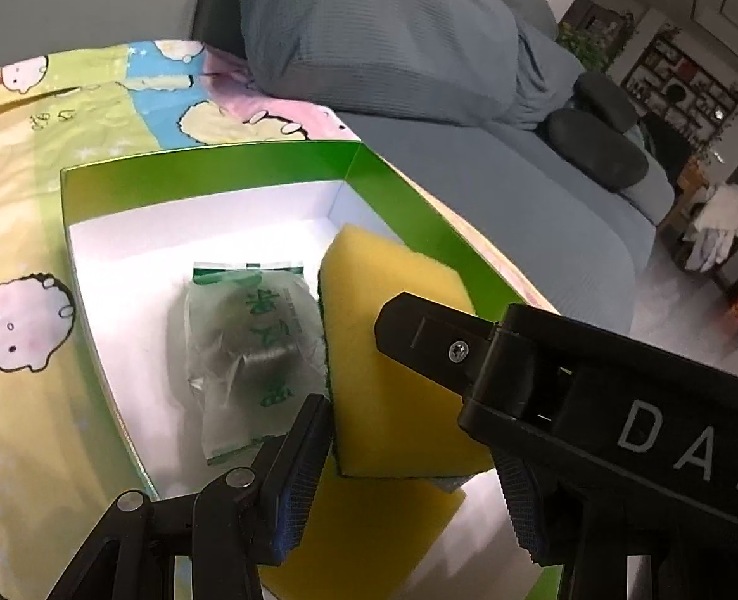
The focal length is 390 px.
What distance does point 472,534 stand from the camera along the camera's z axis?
0.17 m

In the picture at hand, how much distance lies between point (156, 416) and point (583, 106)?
154.7 centimetres

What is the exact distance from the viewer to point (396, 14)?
44.6 centimetres

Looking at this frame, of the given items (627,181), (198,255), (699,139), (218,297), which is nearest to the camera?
(218,297)

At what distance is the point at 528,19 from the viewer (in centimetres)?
94.1

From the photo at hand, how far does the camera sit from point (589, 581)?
43 millimetres

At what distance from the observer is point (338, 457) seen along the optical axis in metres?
0.11

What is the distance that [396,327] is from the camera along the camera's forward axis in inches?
3.90

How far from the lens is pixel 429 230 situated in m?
0.23

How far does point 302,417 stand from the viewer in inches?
3.97

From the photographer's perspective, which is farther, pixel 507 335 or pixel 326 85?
pixel 326 85

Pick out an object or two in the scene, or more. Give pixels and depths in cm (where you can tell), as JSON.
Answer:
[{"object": "clear packet", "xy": [250, 351]}, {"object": "green box", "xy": [212, 173], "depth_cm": 20.0}, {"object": "yellow sponge", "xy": [368, 386], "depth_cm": 10.6}]

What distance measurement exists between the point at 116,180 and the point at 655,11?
16.704 feet

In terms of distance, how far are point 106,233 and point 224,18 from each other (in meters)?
0.47

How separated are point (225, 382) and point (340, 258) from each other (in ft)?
0.21

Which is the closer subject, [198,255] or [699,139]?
[198,255]

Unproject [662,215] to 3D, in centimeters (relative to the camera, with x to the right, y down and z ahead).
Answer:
(106.1, -31.5, 110.7)

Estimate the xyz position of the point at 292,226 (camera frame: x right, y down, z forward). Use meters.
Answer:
(-0.055, -0.053, 0.276)
